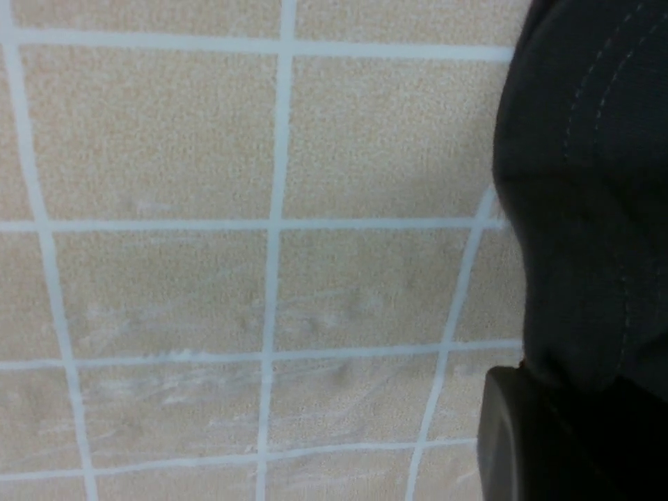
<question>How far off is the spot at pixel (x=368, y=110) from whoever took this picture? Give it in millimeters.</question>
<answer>Approximately 127 mm.</answer>
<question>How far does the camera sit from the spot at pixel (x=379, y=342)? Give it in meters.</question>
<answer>Its depth is about 0.166 m.</answer>
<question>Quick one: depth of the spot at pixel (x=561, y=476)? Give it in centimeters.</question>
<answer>About 8.1 cm.</answer>
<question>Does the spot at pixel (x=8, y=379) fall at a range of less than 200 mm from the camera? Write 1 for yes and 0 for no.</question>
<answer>1</answer>
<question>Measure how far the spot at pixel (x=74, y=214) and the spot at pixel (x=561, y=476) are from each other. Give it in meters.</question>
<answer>0.101 m or so.</answer>
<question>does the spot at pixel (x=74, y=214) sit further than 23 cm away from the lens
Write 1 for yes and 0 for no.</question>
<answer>0</answer>
